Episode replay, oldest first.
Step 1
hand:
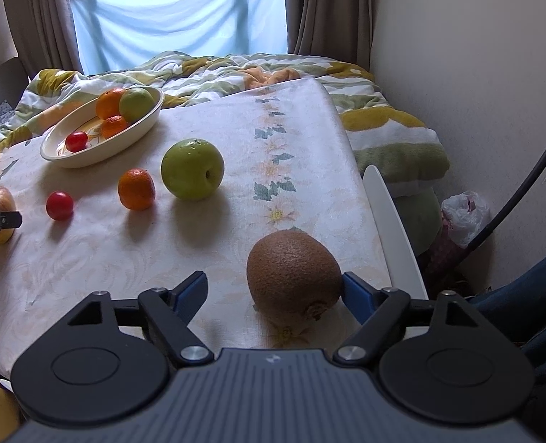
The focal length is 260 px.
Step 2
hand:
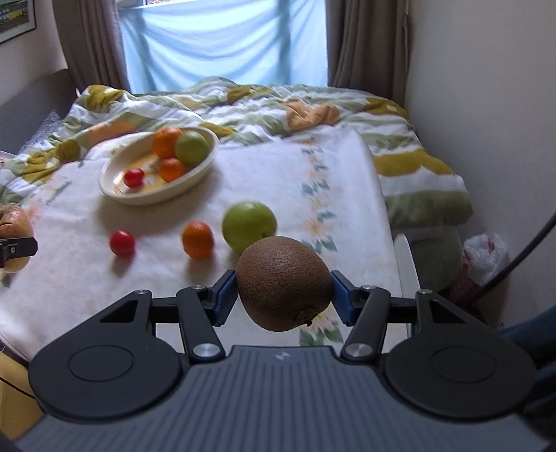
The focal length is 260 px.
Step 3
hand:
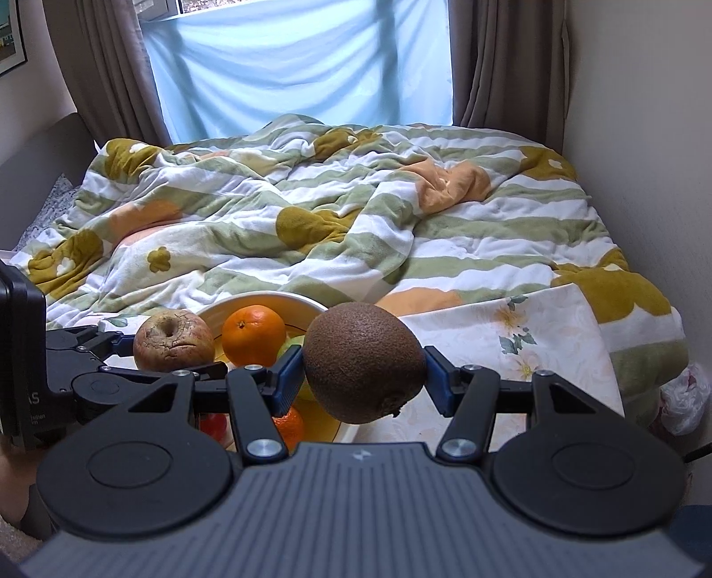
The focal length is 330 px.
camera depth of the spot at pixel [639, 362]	0.33 m
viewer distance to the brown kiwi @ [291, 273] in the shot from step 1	0.12 m
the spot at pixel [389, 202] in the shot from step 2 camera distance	0.49 m
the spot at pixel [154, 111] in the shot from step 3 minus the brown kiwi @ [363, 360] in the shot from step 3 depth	0.99 m
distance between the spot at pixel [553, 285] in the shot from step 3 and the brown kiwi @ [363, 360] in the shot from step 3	0.46 m
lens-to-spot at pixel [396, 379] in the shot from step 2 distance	0.04 m
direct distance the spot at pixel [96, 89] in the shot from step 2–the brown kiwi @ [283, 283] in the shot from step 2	1.40 m
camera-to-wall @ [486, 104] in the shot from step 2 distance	0.54 m
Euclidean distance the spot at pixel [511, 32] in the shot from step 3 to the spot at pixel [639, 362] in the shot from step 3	1.11 m
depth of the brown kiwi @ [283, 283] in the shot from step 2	0.11 m
